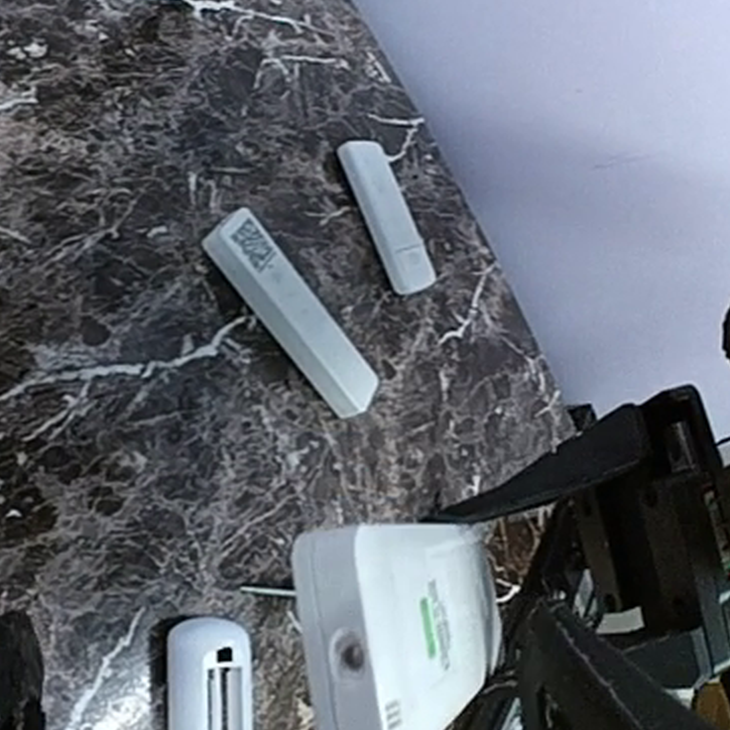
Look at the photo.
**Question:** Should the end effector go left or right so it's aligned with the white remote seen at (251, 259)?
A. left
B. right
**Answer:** A. left

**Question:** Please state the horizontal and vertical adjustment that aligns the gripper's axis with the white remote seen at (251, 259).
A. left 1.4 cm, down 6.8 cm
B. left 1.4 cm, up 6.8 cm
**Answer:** A. left 1.4 cm, down 6.8 cm

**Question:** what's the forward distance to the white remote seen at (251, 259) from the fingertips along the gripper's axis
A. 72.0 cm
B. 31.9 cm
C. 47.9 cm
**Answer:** B. 31.9 cm

